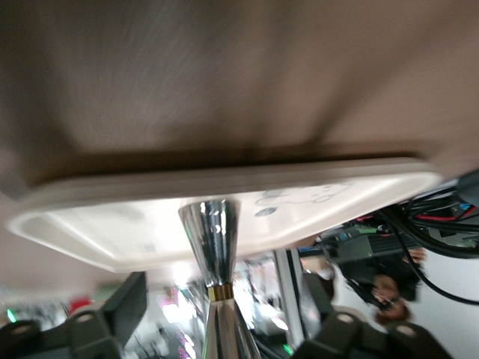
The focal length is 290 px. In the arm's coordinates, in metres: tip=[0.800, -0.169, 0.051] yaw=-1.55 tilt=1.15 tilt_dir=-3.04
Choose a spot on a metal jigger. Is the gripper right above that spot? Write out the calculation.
Metal jigger: at (210, 221)
Where the gripper would land: (223, 292)
Error right in the image: about 0.000 m
Error up in the image: about 0.006 m
Image right, in the arm's axes = (cos(yaw), sin(yaw)) = (cos(-1.55), sin(-1.55)) = (0.021, -1.000)
Image up, in the arm's axes = (-sin(yaw), cos(yaw)) = (1.000, 0.021)
Move = error right * image right + error up * image up = 0.000 * (0.021, -1.000) + 0.006 * (1.000, 0.021) = (0.006, 0.000) m
Target = tip + move = (0.800, -0.169) + (0.006, 0.000) = (0.806, -0.169) m
Distance to move = sqrt(0.006^2 + 0.000^2) = 0.006 m
Lined up (within 0.02 m)? 0.006 < 0.02, so yes
